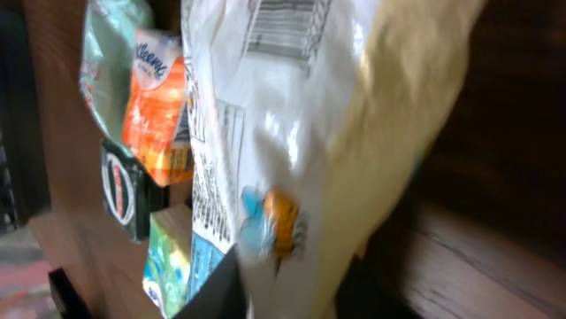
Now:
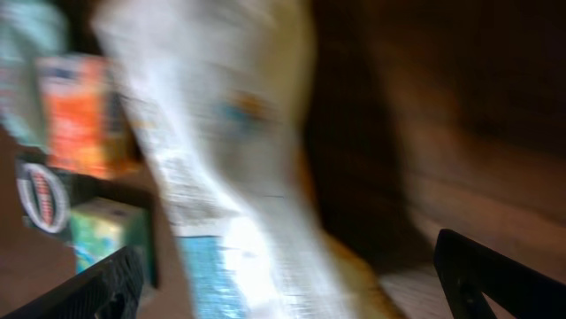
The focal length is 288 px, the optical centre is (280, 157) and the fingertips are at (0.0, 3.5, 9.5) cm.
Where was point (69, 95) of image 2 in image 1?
[149, 90]
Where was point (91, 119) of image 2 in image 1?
[161, 123]
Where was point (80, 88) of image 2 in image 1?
[159, 86]
